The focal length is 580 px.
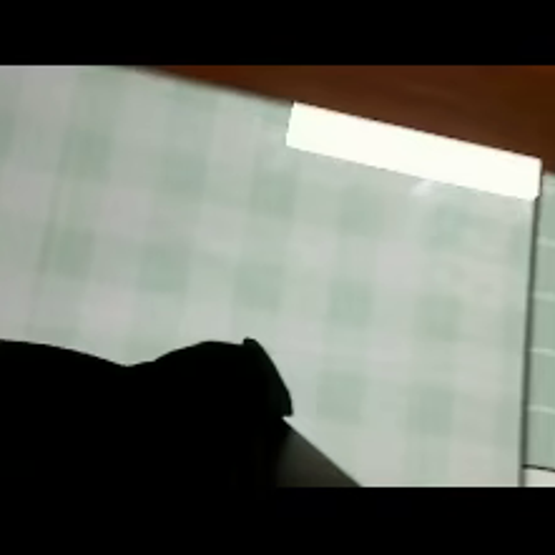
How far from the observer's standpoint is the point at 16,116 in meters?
0.453

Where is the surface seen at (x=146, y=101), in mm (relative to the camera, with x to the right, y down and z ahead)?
(-108, -146, 479)

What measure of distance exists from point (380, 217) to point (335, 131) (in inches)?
3.32

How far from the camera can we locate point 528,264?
52.9cm

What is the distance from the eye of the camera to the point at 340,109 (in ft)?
1.734

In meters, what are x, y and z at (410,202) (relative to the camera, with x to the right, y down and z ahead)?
(0.116, -0.065, 0.516)

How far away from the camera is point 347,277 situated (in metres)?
0.491

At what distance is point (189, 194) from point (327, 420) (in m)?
0.216

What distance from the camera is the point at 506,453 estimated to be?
48.6cm

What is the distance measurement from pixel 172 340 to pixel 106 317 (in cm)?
5.4

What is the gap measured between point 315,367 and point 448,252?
15.8 cm

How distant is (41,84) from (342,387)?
346mm

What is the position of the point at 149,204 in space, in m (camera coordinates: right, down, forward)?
(-0.104, -0.059, 0.465)

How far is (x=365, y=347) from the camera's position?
1.578 ft

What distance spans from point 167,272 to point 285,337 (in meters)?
0.109

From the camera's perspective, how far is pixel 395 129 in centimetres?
52.6

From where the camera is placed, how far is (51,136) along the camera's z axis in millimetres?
456

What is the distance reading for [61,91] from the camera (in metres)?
0.464
